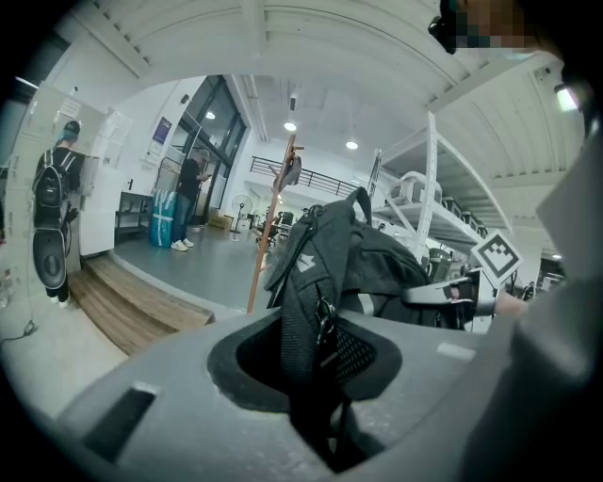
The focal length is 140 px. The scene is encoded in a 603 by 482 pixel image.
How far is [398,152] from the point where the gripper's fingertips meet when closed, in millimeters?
1212

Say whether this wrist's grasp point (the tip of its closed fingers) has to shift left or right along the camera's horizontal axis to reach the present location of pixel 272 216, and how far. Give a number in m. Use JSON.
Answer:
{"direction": "left", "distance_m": 0.180}

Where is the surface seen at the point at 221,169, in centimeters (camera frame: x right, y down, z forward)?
(-292.2, -252.1, 456.1)

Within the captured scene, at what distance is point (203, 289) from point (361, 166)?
754.3 centimetres

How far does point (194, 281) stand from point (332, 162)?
22.503 feet

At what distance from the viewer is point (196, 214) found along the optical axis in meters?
3.94

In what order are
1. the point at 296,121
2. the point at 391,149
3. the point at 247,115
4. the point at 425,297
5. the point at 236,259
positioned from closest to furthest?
1. the point at 425,297
2. the point at 391,149
3. the point at 236,259
4. the point at 247,115
5. the point at 296,121

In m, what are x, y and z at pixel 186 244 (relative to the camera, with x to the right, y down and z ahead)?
(-2.083, 0.114, 2.165)

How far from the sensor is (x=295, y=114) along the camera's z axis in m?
4.33

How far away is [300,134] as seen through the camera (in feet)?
17.92

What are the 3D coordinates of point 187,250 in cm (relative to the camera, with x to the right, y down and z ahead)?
(-192.4, 22.0, 204.3)

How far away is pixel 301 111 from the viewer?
4.15m

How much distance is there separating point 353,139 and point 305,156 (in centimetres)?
227.0

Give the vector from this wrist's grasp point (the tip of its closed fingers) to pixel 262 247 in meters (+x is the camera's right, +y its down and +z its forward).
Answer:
(-0.249, 0.003, 0.756)

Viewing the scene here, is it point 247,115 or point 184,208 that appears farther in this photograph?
point 247,115

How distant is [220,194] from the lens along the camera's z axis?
4.93m

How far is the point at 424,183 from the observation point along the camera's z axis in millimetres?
652

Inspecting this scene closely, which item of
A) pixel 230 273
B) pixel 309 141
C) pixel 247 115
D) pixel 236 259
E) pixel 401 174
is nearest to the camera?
pixel 401 174

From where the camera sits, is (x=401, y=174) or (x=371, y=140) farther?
(x=371, y=140)

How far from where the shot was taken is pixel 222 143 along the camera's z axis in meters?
4.05

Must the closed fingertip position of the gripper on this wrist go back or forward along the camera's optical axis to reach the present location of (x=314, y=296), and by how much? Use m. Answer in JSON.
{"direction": "back", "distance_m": 0.020}

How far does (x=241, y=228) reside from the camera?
5321mm

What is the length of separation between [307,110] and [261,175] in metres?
3.39

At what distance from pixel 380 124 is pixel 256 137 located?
5244 mm

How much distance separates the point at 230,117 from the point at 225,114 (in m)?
0.33

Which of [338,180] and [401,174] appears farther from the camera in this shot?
[338,180]

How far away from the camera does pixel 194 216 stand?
3877mm
